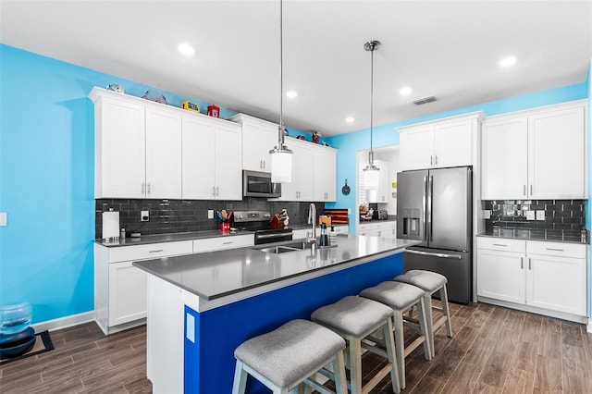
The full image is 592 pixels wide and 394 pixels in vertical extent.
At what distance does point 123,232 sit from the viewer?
10.6ft

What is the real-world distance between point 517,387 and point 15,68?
494 cm

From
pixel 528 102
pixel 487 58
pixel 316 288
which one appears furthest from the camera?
pixel 528 102

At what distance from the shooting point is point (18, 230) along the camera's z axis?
272 cm

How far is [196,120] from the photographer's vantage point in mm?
3717

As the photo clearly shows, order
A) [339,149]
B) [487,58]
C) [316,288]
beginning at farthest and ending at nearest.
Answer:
[339,149] → [487,58] → [316,288]

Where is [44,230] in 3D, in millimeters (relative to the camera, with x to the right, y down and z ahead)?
(-2478, 333, 2857)

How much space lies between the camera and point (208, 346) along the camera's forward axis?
4.78ft

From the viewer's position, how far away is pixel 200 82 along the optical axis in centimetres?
343

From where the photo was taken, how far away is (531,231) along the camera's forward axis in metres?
3.81

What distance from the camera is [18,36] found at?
2516mm

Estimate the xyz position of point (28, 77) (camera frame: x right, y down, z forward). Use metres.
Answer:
(-2.57, -1.15, 2.78)

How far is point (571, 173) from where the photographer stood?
3.38 m

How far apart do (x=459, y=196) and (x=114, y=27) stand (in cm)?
414

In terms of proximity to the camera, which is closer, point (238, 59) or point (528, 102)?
point (238, 59)

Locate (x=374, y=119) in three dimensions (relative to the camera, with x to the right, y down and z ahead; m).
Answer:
(1.34, -1.32, 4.95)

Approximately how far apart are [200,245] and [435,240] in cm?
309

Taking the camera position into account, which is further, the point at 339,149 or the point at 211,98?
the point at 339,149

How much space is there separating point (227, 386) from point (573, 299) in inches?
147

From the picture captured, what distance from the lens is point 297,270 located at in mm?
1682

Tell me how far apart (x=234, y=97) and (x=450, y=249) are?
3.54 m

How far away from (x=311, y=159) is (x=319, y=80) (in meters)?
2.10

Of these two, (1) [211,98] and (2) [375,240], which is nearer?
(2) [375,240]
